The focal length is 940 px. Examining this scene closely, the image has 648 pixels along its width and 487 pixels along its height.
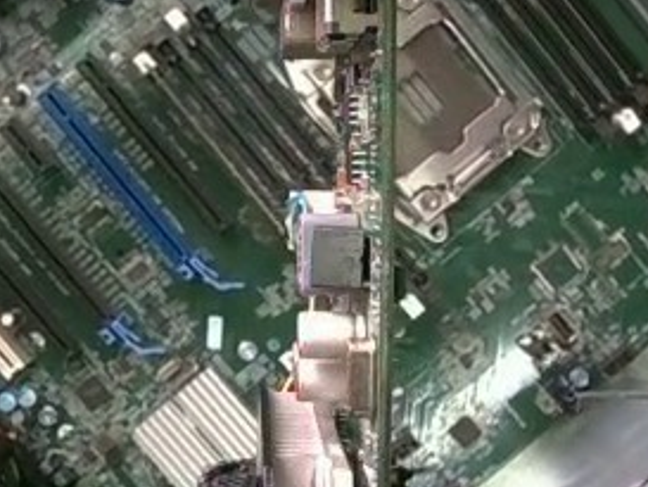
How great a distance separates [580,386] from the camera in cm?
40.5

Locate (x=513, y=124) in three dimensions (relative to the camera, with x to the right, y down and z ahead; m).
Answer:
(0.078, -0.049, 0.393)

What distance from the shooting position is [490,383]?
40.2cm

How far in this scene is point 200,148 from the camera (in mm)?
383

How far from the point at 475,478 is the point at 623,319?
0.09 metres

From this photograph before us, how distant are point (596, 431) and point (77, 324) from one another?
0.756 feet

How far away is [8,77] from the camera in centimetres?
37.6

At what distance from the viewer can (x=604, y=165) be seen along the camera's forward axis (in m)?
0.40

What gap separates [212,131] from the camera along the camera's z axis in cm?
38.4

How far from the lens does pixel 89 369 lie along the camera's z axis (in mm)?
386

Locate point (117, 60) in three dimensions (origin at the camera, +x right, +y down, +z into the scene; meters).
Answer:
(-0.085, -0.075, 0.379)

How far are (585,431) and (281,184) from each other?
0.17m

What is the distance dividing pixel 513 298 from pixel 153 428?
0.526ft

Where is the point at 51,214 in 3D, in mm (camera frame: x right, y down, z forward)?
(-113, -12, 380)

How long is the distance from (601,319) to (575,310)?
0.039ft

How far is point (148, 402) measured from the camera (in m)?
0.39

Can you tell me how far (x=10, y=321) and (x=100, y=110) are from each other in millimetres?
93

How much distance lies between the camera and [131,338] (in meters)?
0.38
